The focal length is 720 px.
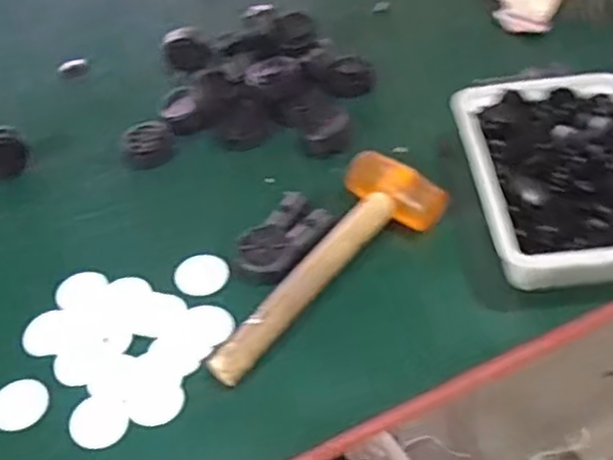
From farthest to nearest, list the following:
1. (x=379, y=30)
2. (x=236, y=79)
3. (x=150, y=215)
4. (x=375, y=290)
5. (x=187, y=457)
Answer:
(x=379, y=30)
(x=236, y=79)
(x=150, y=215)
(x=375, y=290)
(x=187, y=457)

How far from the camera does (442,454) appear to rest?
1390 millimetres

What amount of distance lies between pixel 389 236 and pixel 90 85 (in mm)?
470

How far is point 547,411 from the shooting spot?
1550mm

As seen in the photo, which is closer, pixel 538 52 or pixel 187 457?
pixel 187 457

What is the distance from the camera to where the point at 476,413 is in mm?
1561

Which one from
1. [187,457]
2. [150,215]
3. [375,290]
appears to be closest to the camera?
[187,457]

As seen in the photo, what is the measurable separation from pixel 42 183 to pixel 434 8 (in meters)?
0.541

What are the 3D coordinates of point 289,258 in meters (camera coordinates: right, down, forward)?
(-0.017, 0.027, 0.695)

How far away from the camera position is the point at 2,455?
60.5cm

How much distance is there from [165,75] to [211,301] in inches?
13.71

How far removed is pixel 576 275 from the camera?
637 millimetres

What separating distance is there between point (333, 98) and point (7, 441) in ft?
1.622

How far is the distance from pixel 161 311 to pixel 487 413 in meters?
1.067

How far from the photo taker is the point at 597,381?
1.547 meters

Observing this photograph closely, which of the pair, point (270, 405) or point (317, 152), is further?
point (317, 152)

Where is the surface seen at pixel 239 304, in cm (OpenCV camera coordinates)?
(-6.5, 7.1, 68.6)

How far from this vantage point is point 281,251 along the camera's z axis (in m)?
0.697

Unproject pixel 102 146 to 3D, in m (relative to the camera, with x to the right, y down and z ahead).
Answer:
(-0.240, -0.098, 0.834)

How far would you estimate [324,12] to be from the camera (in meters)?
0.980

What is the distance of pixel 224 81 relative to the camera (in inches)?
32.76

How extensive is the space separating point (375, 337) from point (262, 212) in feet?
0.592
